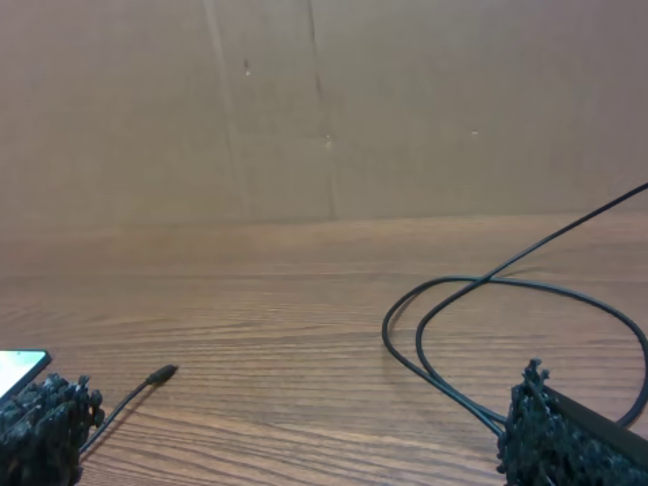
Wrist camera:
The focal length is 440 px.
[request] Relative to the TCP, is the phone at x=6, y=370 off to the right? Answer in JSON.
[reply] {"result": false}
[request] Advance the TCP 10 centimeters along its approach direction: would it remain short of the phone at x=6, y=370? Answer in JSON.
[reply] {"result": true}
